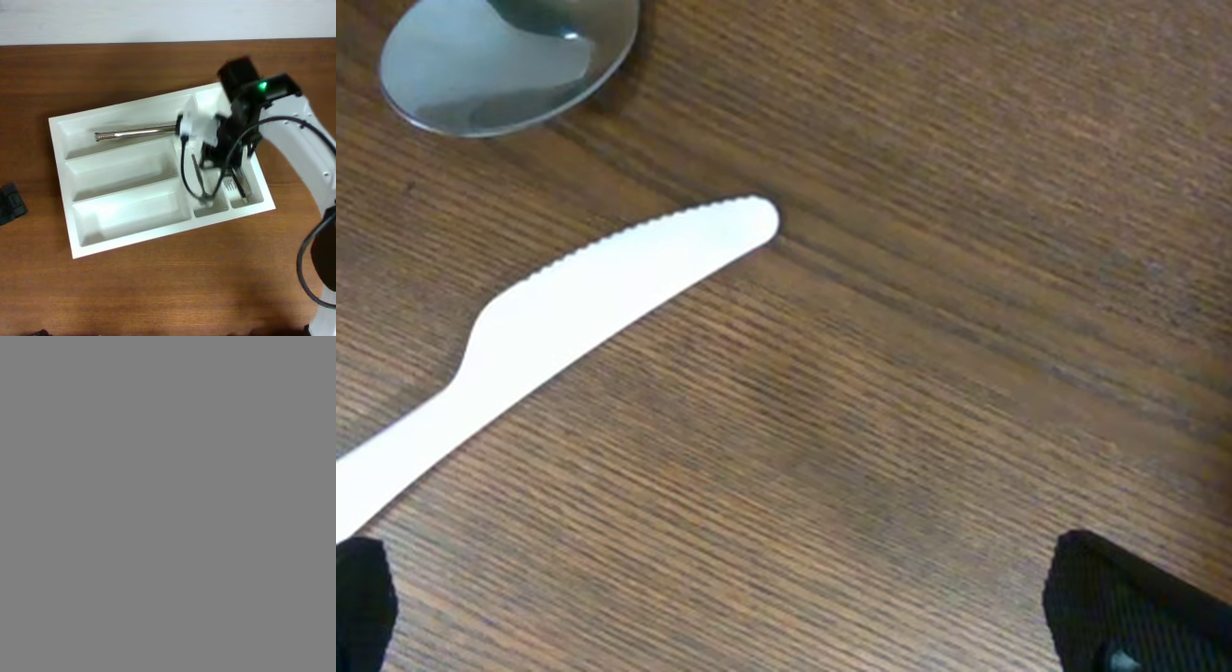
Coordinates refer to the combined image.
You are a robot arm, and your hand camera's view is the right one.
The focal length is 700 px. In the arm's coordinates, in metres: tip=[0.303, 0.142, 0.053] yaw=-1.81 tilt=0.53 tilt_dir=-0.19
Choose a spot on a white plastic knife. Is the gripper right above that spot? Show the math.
White plastic knife: at (468, 401)
Going straight down, the gripper lands at: (728, 493)
Offset right in the picture ~ -0.060 m
Offset up in the picture ~ 0.020 m
Picture right, in the arm's axes = (cos(yaw), sin(yaw)) = (cos(-1.81), sin(-1.81)) = (-0.237, -0.972)
Picture up, in the arm's axes = (-sin(yaw), cos(yaw)) = (0.972, -0.237)
Move = offset right * picture right + offset up * picture up = -0.060 * (-0.237, -0.972) + 0.020 * (0.972, -0.237) = (0.034, 0.054) m
Goal = tip + move = (0.303, 0.142) + (0.034, 0.054) = (0.337, 0.196) m
Length of the move = sqrt(0.034**2 + 0.054**2) = 0.064 m
Lined up (within 0.02 m)? 0.064 >= 0.02, so no
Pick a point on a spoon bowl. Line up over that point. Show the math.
Spoon bowl: at (509, 47)
Going straight down, the gripper lands at: (728, 493)
Offset right in the picture ~ -0.052 m
Offset up in the picture ~ 0.103 m
Picture right, in the arm's axes = (cos(yaw), sin(yaw)) = (cos(-1.81), sin(-1.81)) = (-0.237, -0.972)
Picture up, in the arm's axes = (-sin(yaw), cos(yaw)) = (0.972, -0.237)
Move = offset right * picture right + offset up * picture up = -0.052 * (-0.237, -0.972) + 0.103 * (0.972, -0.237) = (0.112, 0.026) m
Goal = tip + move = (0.303, 0.142) + (0.112, 0.026) = (0.415, 0.168) m
Length of the move = sqrt(0.112**2 + 0.026**2) = 0.115 m
Already lined up (within 0.02 m)? 0.115 >= 0.02, so no
